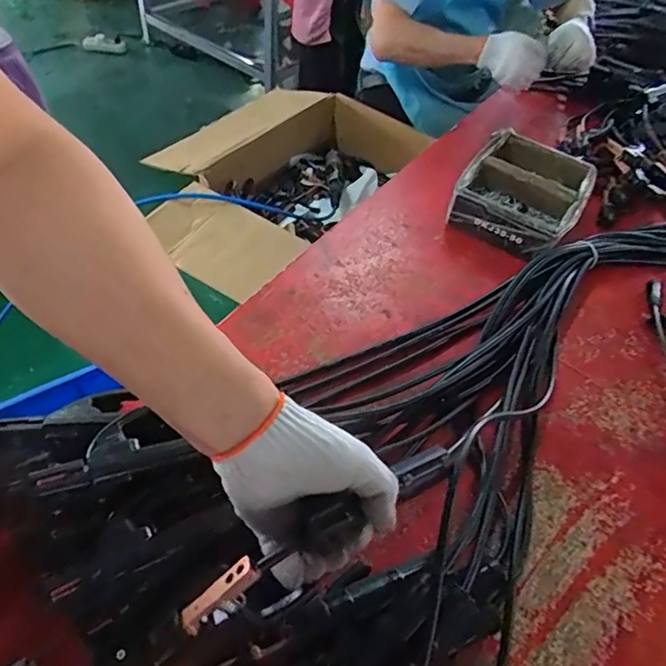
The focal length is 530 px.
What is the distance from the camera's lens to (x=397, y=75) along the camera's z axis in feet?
4.224

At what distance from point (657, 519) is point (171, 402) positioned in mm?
553

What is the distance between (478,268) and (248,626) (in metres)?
0.598

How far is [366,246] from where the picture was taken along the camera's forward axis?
84.7 cm

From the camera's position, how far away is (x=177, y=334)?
350mm

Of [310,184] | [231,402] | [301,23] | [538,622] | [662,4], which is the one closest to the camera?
[231,402]

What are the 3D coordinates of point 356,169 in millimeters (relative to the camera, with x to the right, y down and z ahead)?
(57, -406, 1327)

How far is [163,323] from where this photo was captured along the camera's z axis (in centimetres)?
34.7

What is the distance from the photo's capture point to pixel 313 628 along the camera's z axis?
1.517 ft

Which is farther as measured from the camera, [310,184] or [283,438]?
[310,184]

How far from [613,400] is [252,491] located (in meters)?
0.537

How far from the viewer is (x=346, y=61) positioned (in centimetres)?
210.3

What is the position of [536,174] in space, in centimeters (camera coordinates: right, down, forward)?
(34.8, -27.0, 91.2)

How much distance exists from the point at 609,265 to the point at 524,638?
601mm

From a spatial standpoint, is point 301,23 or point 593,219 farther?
point 301,23

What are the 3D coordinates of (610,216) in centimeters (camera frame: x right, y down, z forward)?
(49.2, -20.6, 94.8)

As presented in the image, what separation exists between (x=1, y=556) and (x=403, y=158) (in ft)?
3.594

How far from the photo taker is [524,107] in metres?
1.201

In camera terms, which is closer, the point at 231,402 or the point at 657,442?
the point at 231,402

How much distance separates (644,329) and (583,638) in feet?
1.472

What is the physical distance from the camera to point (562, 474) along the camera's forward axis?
0.620 meters

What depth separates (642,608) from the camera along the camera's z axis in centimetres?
53.6

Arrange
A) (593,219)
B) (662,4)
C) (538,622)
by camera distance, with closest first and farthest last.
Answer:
(538,622)
(593,219)
(662,4)
